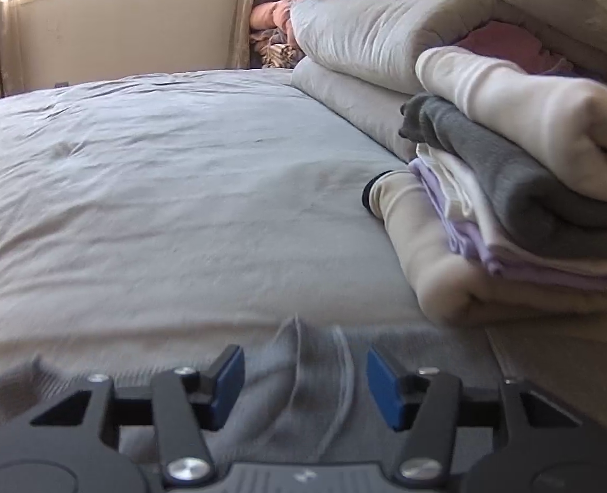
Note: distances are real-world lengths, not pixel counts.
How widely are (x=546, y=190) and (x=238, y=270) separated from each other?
0.638ft

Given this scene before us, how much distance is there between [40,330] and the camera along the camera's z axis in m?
0.196

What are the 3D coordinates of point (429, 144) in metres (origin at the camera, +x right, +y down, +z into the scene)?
(0.091, -0.074, 0.271)

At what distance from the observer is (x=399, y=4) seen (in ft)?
1.620

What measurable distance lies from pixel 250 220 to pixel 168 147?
0.224 m

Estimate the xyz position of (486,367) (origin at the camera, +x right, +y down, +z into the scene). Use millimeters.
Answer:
(101, 66, 195)

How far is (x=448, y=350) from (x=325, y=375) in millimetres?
73

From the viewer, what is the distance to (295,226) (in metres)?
0.322

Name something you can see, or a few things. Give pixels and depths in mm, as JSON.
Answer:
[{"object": "grey bedsheet", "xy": [124, 183], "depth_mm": 377}, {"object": "grey garment", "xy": [310, 380], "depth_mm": 186}]

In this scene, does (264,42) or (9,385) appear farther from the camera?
(264,42)

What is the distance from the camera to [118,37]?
1723 millimetres

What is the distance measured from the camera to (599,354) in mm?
207

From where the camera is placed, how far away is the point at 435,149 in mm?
273

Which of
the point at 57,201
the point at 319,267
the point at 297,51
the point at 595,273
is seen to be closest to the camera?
the point at 595,273

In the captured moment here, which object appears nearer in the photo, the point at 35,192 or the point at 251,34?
the point at 35,192

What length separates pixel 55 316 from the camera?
20.8cm

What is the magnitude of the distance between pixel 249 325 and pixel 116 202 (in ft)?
0.684

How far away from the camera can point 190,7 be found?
1761 mm
